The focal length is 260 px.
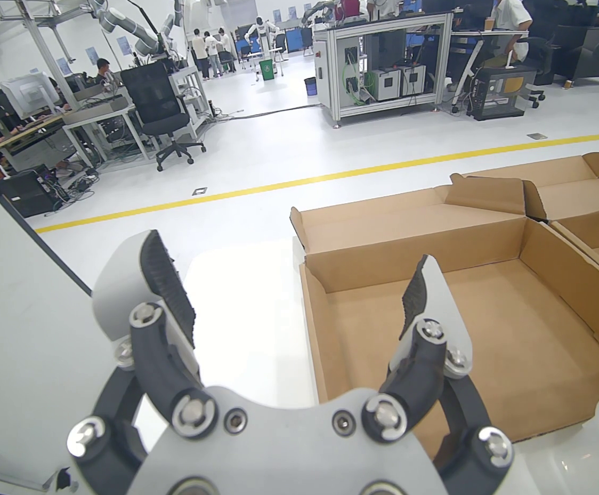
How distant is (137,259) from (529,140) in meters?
3.025

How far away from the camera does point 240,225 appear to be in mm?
1824

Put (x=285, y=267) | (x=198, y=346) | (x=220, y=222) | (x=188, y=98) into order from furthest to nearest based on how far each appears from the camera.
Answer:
(x=188, y=98) → (x=220, y=222) → (x=285, y=267) → (x=198, y=346)

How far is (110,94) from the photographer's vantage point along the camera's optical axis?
117.11 inches

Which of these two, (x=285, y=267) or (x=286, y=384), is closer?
(x=286, y=384)

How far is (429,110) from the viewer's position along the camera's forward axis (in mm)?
2891

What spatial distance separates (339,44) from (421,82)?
1029 mm

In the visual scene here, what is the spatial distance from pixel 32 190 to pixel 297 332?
3539 millimetres

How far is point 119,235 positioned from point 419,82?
337.4cm

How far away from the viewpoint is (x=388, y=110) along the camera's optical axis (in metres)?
3.080

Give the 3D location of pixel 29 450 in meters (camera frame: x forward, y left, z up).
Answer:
(0.299, 0.375, -0.284)

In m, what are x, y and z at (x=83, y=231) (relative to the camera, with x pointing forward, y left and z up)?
(2.118, 1.916, 0.138)

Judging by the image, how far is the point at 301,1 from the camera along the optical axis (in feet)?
16.531

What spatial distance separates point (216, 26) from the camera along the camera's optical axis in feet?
17.954

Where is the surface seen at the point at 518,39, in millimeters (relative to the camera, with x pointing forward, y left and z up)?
(2285, -2140, 2025)

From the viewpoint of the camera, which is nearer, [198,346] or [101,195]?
[198,346]

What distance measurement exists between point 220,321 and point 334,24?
3.237m

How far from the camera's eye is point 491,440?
0.064 m

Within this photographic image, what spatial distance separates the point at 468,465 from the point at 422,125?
3.126 m

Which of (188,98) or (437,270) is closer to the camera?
(437,270)

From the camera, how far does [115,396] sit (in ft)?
0.230

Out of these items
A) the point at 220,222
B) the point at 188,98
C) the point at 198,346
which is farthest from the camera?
the point at 188,98

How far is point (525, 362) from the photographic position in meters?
0.266
